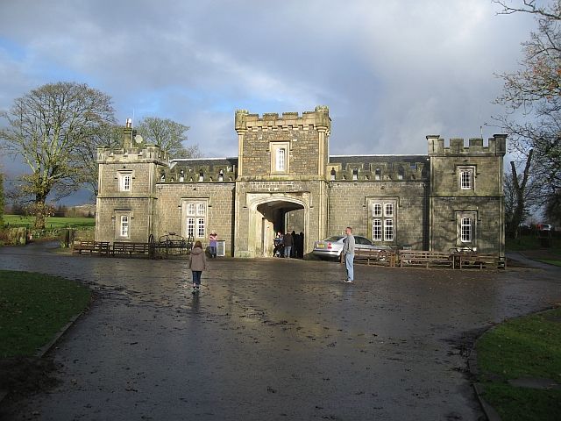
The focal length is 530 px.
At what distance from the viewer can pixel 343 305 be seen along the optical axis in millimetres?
12461

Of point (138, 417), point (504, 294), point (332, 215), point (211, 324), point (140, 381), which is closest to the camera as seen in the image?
point (138, 417)

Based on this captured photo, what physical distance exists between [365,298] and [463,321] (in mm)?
3236

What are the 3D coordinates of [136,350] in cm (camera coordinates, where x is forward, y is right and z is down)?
(792, -215, 209)

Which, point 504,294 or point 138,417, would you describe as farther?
point 504,294

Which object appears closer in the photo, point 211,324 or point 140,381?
point 140,381

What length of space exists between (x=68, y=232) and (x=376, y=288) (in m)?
28.3

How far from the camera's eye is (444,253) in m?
25.1

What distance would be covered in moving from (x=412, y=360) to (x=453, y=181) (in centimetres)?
2323

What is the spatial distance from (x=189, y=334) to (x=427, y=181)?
76.6 ft

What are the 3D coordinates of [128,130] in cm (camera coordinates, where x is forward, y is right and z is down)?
(3591, -1029, -543)

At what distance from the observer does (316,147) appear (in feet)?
99.1

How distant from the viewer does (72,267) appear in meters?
21.0

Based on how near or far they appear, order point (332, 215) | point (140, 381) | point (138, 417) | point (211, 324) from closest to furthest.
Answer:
point (138, 417), point (140, 381), point (211, 324), point (332, 215)

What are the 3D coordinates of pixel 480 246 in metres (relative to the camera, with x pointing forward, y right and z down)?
(28.89, 10.91, 1.98)

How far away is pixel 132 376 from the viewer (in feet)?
21.7

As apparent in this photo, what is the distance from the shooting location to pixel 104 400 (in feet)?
18.8

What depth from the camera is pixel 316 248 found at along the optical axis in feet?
91.9

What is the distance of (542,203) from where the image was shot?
146 feet

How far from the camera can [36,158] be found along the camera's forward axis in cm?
4353

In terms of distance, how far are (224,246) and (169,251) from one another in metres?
3.42

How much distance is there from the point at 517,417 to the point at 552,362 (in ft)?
9.06

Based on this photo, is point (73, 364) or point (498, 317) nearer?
point (73, 364)
